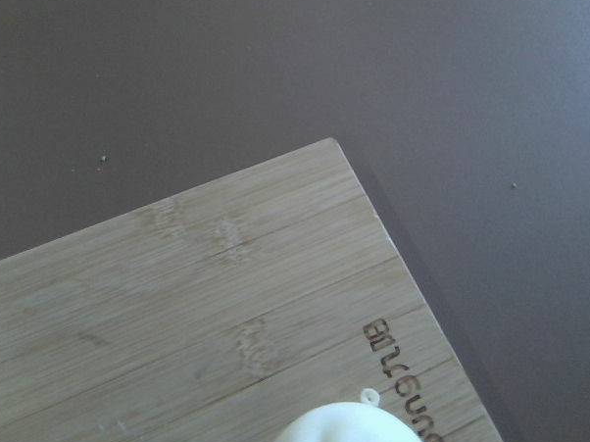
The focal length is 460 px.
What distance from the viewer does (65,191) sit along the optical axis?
21.7 centimetres

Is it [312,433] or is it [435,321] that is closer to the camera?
[312,433]

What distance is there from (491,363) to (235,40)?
8.18 inches

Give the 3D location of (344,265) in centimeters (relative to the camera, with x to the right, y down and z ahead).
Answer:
(2.0, 1.8, 18.8)

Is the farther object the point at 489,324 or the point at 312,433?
the point at 489,324

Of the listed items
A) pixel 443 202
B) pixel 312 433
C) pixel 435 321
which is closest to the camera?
pixel 312 433

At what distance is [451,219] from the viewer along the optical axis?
0.216m

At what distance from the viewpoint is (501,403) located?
0.184 metres

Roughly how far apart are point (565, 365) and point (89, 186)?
22.8 cm

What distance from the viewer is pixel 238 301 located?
0.182 meters

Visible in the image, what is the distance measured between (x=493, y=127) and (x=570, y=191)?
4.9cm

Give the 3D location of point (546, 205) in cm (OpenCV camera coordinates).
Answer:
(12.2, -0.8, 22.0)

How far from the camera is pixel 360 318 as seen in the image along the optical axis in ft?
0.590

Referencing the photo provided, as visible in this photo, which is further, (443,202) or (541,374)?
(443,202)

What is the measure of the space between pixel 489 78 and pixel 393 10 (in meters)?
0.069

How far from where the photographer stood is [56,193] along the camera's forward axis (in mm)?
216

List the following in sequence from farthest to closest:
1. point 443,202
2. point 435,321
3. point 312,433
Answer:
point 443,202 > point 435,321 > point 312,433

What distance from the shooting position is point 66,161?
0.733ft

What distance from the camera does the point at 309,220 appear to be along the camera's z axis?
19.6 centimetres

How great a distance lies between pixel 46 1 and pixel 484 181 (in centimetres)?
26.3

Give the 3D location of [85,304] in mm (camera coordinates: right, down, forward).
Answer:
(-83, 33, 181)

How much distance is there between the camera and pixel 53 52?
0.816 feet

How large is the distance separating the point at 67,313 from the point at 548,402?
19.7cm
